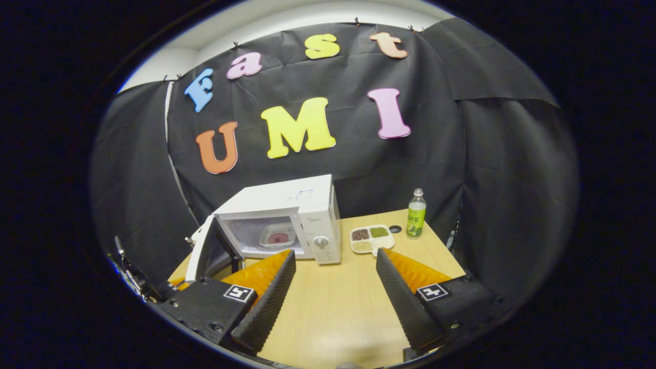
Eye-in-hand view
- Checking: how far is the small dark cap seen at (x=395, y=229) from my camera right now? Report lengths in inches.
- about 24.9 in
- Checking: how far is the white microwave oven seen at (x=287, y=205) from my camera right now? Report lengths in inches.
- about 18.1 in
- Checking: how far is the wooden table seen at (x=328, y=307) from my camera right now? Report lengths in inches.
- about 12.9 in
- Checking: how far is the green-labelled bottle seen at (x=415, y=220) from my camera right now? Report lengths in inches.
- about 19.9 in
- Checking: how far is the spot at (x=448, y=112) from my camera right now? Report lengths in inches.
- about 25.5 in
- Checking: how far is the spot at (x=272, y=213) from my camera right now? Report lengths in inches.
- about 18.1 in
